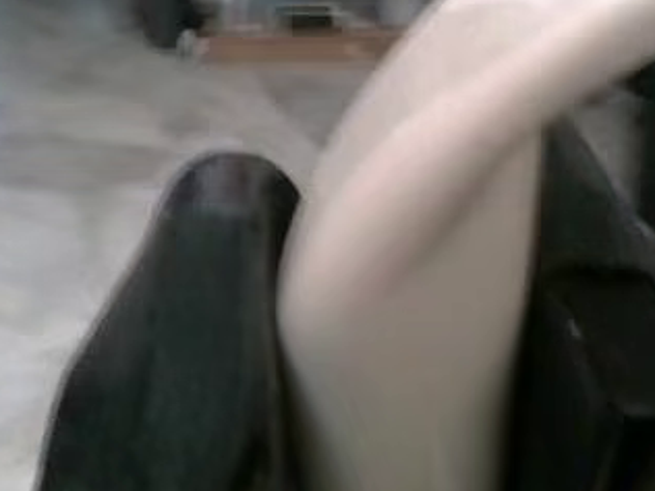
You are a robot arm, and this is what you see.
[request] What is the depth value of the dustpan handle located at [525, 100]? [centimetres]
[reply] 7.1
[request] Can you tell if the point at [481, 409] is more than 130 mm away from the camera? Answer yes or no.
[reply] No.
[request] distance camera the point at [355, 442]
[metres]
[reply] 0.069
